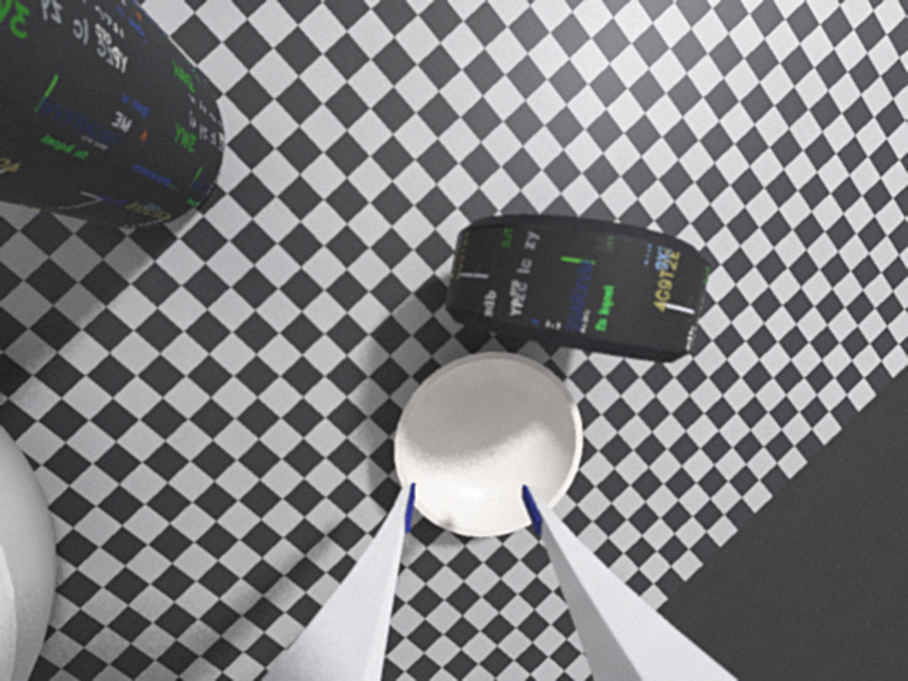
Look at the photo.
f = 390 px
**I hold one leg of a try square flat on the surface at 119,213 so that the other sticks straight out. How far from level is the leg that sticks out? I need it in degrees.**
0

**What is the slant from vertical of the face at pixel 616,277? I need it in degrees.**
83

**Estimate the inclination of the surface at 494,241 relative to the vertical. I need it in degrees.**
36

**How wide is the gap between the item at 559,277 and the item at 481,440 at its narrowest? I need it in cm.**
1

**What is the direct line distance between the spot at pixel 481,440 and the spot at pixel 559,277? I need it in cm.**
11

